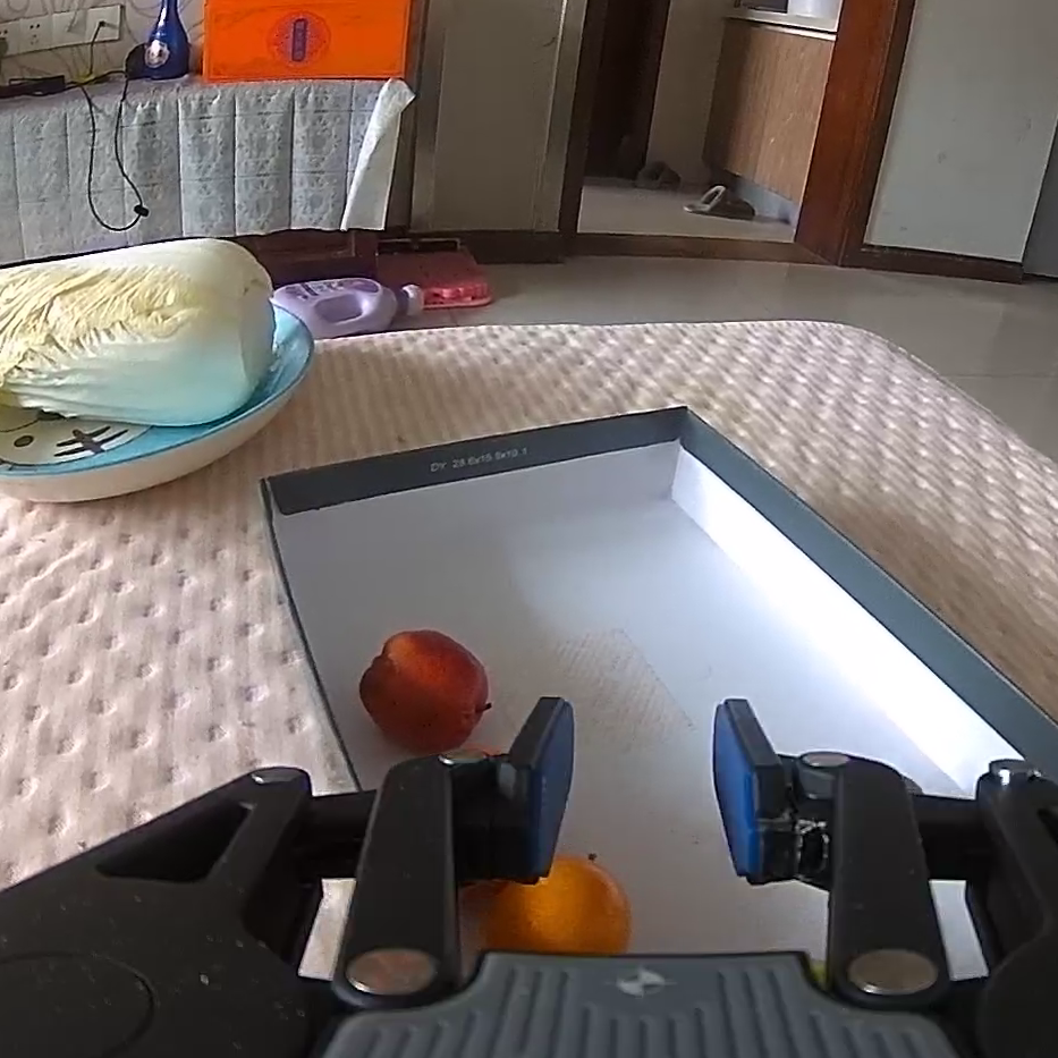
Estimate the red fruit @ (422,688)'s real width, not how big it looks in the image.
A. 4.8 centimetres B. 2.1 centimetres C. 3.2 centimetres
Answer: C
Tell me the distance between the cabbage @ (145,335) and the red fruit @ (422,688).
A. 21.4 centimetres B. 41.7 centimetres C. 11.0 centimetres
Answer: A
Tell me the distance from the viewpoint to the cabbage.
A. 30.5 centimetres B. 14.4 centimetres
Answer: A
